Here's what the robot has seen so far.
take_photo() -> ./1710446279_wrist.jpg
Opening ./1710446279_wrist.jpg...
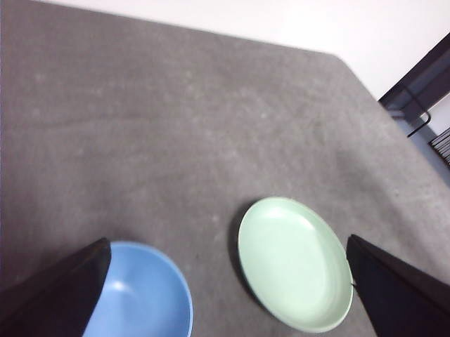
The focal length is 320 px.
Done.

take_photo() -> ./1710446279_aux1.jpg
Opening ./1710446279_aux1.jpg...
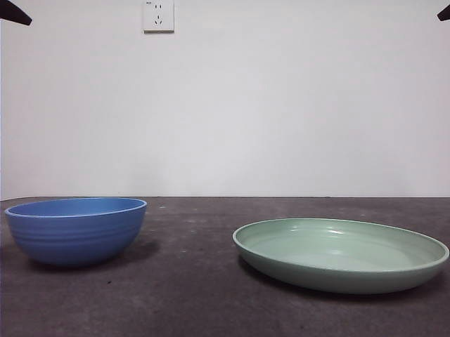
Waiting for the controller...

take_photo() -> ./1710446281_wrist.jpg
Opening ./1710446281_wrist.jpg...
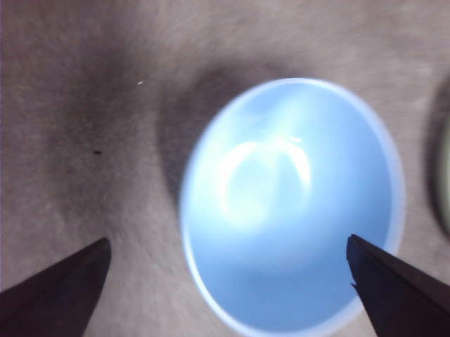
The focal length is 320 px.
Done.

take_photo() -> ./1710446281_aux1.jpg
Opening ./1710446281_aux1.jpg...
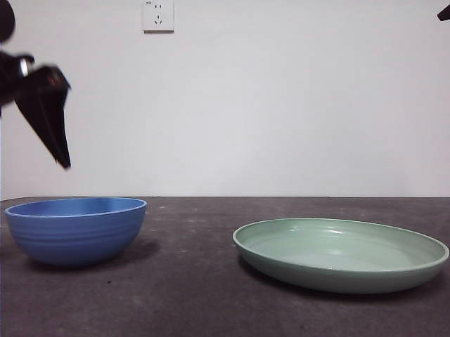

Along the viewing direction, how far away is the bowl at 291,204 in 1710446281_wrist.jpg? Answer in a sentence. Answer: The distance between the lens and the bowl at 291,204 in 1710446281_wrist.jpg is 22.7cm.
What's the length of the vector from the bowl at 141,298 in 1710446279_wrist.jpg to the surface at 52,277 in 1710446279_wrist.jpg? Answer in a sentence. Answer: The distance separating the bowl at 141,298 in 1710446279_wrist.jpg and the surface at 52,277 in 1710446279_wrist.jpg is roughly 29.1cm.
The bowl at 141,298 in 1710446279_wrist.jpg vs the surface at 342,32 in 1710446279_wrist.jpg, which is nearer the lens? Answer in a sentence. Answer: Measured from the camera, the closer of the bowl at 141,298 in 1710446279_wrist.jpg and the surface at 342,32 in 1710446279_wrist.jpg is the bowl at 141,298 in 1710446279_wrist.jpg.
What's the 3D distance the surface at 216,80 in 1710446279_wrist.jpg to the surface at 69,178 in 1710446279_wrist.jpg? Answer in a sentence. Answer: The segment joining the surface at 216,80 in 1710446279_wrist.jpg and the surface at 69,178 in 1710446279_wrist.jpg has a length of 37.9cm.
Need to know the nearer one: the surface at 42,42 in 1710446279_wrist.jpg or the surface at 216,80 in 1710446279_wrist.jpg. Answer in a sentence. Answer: Of the surface at 42,42 in 1710446279_wrist.jpg and the surface at 216,80 in 1710446279_wrist.jpg, nearest the camera position is the surface at 42,42 in 1710446279_wrist.jpg.
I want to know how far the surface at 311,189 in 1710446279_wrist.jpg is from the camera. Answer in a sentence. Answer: In camera coordinates, the surface at 311,189 in 1710446279_wrist.jpg has a depth of 61.4cm.
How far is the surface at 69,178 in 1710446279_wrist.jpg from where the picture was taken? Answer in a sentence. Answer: The distance between the lens and the surface at 69,178 in 1710446279_wrist.jpg is 39.9cm.
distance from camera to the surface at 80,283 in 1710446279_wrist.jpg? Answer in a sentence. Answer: The surface at 80,283 in 1710446279_wrist.jpg lies at roughly 10.1cm from the camera.
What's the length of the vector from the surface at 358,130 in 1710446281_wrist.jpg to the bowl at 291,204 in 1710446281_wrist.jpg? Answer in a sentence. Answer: The distance separating the surface at 358,130 in 1710446281_wrist.jpg and the bowl at 291,204 in 1710446281_wrist.jpg is roughly 6.7cm.
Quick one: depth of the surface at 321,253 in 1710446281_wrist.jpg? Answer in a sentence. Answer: The camera is separated from the surface at 321,253 in 1710446281_wrist.jpg by 21.7cm.
